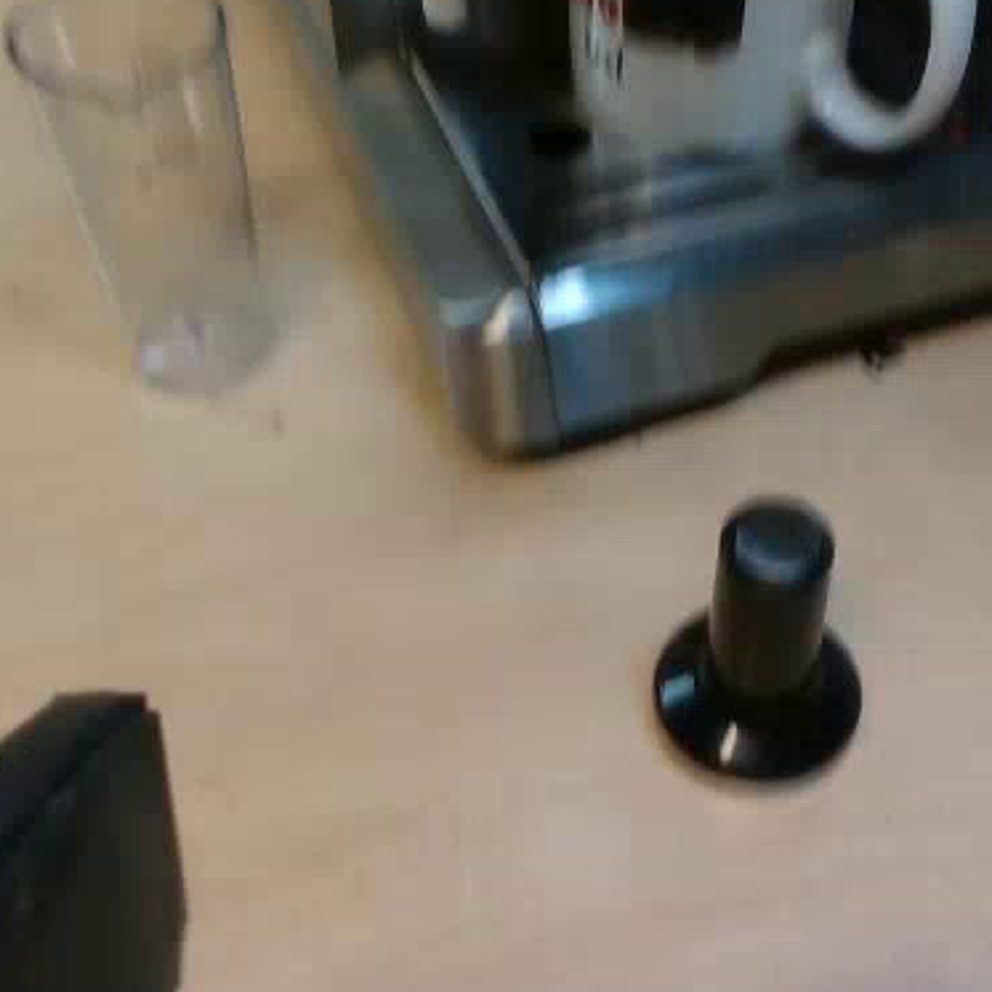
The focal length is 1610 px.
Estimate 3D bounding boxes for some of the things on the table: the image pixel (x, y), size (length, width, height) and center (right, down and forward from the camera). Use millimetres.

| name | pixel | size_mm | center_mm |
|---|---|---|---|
| black coffee tamper | [756, 687] | [47, 33, 69] | [60, 33, 359] |

